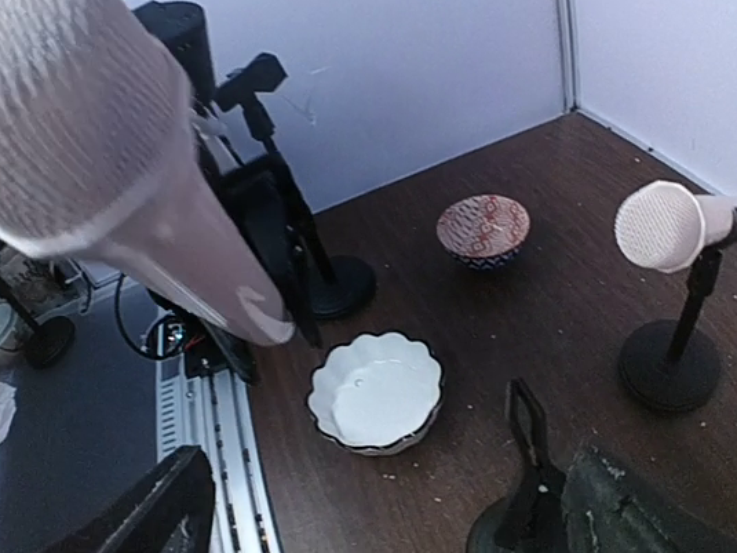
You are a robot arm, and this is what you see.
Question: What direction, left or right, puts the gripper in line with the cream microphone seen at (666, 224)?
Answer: Right.

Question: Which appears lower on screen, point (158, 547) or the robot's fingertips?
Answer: Point (158, 547).

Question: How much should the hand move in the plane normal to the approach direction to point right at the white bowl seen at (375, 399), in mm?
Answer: Left: 8 mm and down: 269 mm.

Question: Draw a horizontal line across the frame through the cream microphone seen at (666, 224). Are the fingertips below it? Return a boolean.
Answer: True.

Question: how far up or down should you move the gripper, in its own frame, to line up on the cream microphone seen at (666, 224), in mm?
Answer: Up: 5 mm.

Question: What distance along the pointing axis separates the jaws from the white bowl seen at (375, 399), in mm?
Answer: 293 mm.

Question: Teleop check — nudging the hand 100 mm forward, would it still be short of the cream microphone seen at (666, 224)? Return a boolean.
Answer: True

